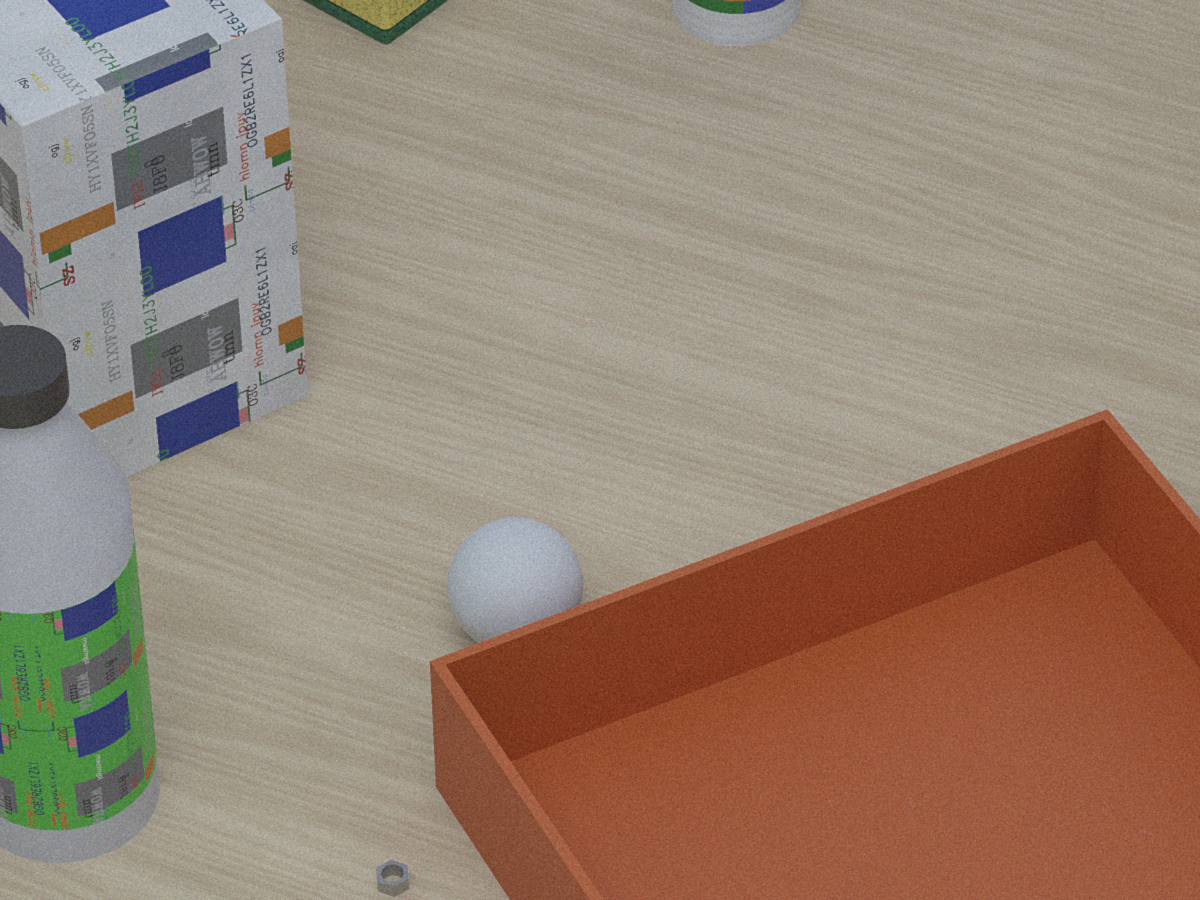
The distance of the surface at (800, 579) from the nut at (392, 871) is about 0.5 ft.
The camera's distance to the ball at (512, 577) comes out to 5.4 ft.
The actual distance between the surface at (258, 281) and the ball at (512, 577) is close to 0.5 ft.
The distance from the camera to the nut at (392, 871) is 5.3 ft.
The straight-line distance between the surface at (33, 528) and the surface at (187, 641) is 0.6 ft.
